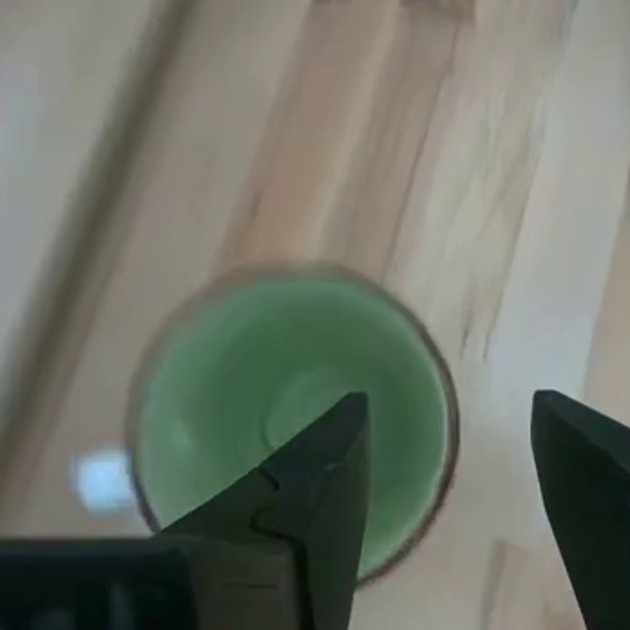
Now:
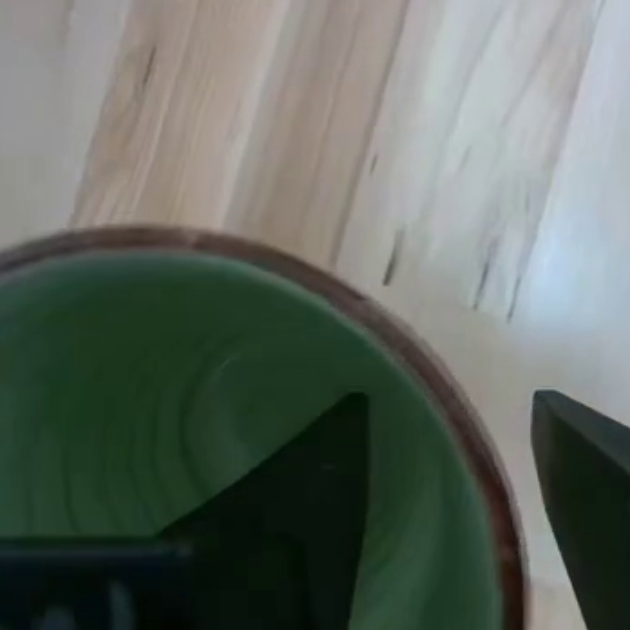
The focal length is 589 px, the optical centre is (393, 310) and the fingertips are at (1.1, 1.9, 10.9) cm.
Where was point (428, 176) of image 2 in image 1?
[429, 273]
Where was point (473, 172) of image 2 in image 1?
[458, 269]
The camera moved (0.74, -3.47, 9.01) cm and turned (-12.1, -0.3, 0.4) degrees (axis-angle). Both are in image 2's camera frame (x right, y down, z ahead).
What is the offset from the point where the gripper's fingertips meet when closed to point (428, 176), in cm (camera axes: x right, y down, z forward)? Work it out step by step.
In image 1: (429, 273)
Lens distortion: small
With the camera's turn undone = (429, 273) rotated by (12.1, 0.3, -0.4) degrees = (433, 144)
Shift in y = 144 - 176 = -32 px
Pixels from centre = 144 - 310 = -166 px
Depth = (focal length * move down - pixels from centre * move ahead) / shift = (589 * (-3.47) - (-166) * 9.01) / (-32) = (-2043.83 - (-1495.66)) / (-32) = -548.17 / (-32) = 17.1 cm
Right of the camera = (x - centre x) * depth / focal length = (428 - 393) * 17.1 / 589 = 1.0 cm
Down from the camera = (y - centre y) * depth / focal length = (176 - 310) * 17.1 / 589 = -3.9 cm
Offset = (right, down, depth) - fingertips = (1.0, -3.9, 17.1) - (1.1, 1.9, 10.9) = (-0.1, -5.8, 6.2) cm
Between the fingers? no
